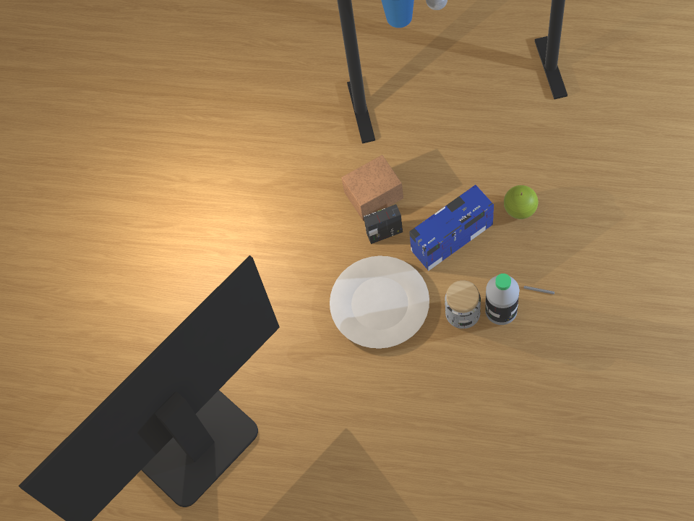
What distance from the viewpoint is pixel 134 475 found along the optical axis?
226.2 centimetres

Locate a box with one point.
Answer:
[452, 227]

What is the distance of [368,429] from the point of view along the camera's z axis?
94.26 inches

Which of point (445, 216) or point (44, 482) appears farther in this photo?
point (445, 216)

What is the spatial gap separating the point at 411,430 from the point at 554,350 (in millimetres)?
329

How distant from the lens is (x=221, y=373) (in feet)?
7.479

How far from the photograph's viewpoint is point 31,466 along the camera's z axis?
2426 millimetres

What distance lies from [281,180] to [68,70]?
1.960ft

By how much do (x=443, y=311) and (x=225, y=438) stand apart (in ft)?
1.682

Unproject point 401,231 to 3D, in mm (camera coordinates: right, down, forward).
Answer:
(116, -61, 2561)

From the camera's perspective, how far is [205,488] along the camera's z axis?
7.759 ft

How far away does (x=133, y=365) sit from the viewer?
249.6 cm

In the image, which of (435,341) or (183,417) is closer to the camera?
(183,417)

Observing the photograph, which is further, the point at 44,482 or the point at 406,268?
the point at 406,268

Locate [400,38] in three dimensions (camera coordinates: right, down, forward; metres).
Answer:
(0.123, -0.508, 2.769)

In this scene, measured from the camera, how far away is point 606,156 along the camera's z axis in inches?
102.23

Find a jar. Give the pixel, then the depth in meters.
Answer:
(463, 304), 2.380 meters

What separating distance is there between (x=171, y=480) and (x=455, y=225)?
76.1 cm

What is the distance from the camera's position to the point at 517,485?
232.2 centimetres
